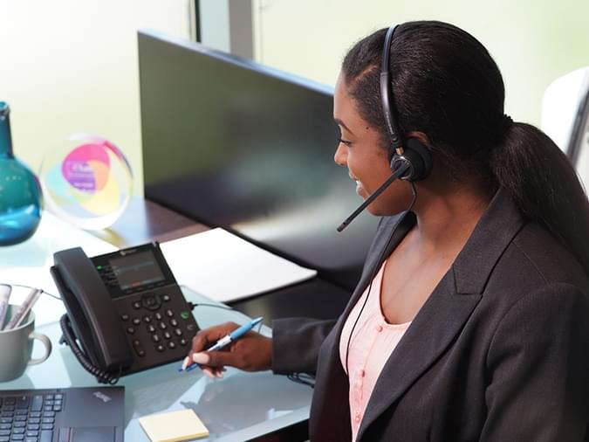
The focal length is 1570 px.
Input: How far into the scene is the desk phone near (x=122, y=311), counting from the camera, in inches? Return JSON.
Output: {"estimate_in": 88.7}
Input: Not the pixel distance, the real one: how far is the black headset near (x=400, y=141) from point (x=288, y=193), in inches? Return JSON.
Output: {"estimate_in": 30.3}
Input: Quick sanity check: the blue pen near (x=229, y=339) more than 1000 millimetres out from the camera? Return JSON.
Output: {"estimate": true}
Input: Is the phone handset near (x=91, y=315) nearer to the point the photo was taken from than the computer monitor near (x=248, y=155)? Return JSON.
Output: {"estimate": true}
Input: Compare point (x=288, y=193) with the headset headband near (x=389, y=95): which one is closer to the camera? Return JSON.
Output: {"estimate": "headset headband near (x=389, y=95)"}
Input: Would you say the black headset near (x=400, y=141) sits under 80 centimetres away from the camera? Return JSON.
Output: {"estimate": false}
